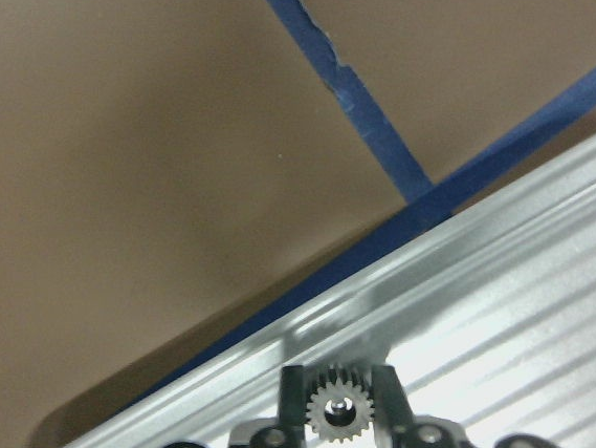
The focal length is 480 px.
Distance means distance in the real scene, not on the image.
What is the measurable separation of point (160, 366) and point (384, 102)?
11.4 cm

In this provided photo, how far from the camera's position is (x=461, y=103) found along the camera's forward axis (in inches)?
5.92

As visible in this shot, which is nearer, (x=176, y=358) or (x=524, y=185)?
(x=524, y=185)

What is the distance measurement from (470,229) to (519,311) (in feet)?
0.10

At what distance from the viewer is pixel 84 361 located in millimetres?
165

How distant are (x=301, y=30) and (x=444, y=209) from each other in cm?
7.2

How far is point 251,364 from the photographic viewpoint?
15.8 cm

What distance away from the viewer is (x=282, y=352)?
0.519 ft

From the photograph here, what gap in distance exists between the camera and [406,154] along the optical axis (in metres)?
0.15

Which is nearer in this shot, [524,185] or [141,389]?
[524,185]

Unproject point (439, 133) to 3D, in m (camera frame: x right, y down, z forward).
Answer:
(0.045, -0.028, 0.152)

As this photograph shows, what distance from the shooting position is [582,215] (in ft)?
0.49

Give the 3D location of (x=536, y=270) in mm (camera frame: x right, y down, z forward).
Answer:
(76, 15, 153)

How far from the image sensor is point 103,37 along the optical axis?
0.503 feet

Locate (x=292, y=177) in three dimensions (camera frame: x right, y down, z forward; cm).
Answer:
(-0.2, -1.5, 15.5)

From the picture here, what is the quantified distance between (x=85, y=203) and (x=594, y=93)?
6.51 inches

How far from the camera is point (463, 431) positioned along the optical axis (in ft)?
0.49

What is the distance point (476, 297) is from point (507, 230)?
24 mm

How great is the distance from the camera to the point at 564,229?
0.15m

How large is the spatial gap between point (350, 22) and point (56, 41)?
93 mm
